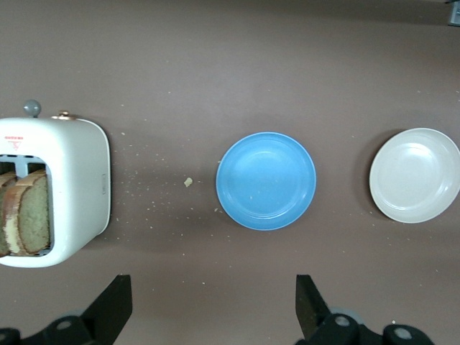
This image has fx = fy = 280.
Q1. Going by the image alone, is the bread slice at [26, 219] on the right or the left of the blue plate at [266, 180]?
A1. left

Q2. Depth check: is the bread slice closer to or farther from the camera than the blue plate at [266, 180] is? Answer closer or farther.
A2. closer

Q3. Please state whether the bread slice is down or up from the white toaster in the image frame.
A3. down

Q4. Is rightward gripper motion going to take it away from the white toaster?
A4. Yes

